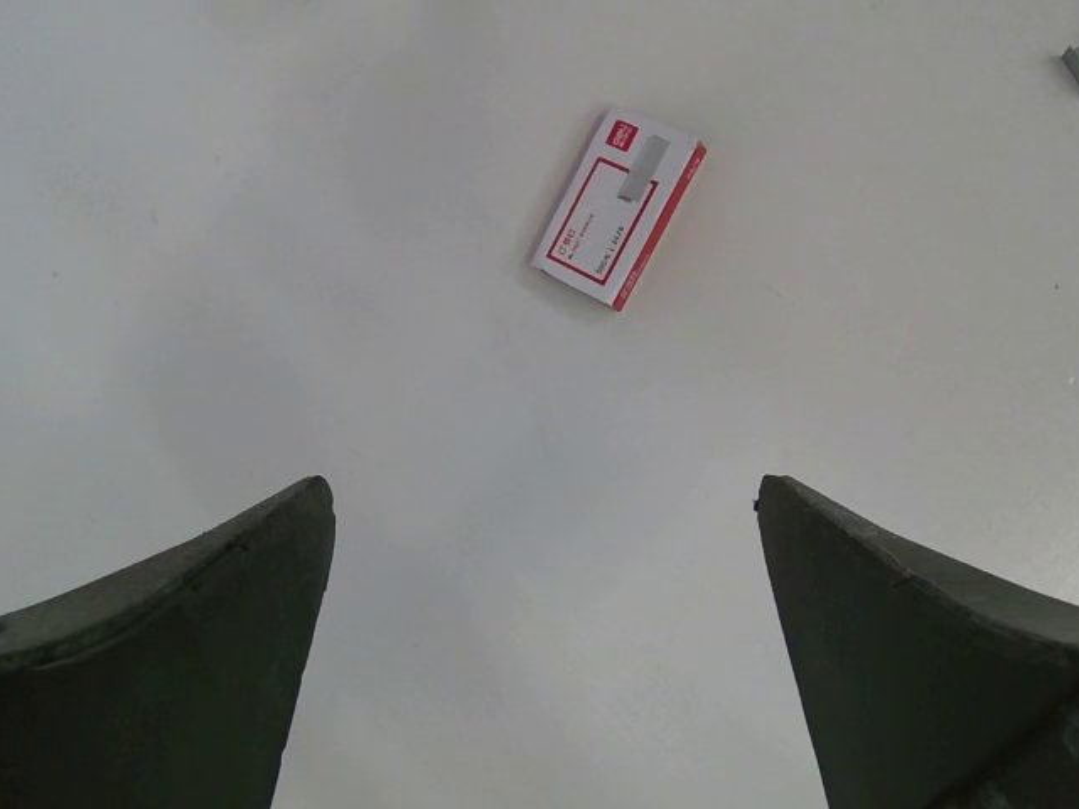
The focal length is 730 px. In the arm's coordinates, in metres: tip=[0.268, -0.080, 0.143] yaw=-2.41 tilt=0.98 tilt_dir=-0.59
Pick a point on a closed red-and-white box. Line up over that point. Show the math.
Closed red-and-white box: pixel (619, 208)
Spot straight below the gripper: (669, 472)
Offset right in the picture: about -0.016 m
Offset up in the picture: about 0.100 m
Picture right, in the arm's axes = (cos(yaw), sin(yaw)) = (cos(-2.41), sin(-2.41)) = (-0.744, -0.668)
Picture up, in the arm's axes = (-sin(yaw), cos(yaw)) = (0.668, -0.744)
Move = offset right * picture right + offset up * picture up = -0.016 * (-0.744, -0.668) + 0.100 * (0.668, -0.744) = (0.079, -0.064) m
New position = tip + move = (0.268, -0.080) + (0.079, -0.064) = (0.347, -0.144) m
Length of the move = sqrt(0.079^2 + (-0.064)^2) = 0.102 m
Already lined up (within 0.02 m)? 0.102 >= 0.02, so no
